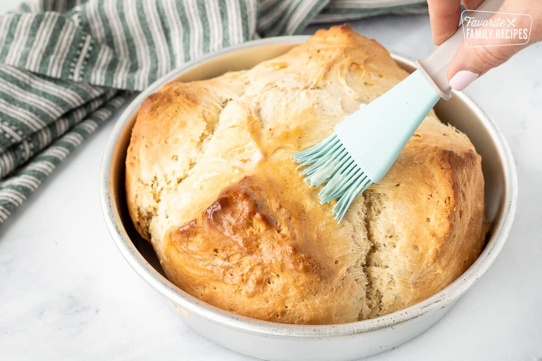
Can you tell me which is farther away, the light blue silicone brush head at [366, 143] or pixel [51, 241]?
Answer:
pixel [51, 241]
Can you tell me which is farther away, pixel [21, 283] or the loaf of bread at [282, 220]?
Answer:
pixel [21, 283]
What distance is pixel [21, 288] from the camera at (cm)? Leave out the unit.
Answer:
48.1
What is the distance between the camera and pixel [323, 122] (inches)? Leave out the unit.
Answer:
17.1
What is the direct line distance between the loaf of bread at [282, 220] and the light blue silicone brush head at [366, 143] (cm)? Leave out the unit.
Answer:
5.8
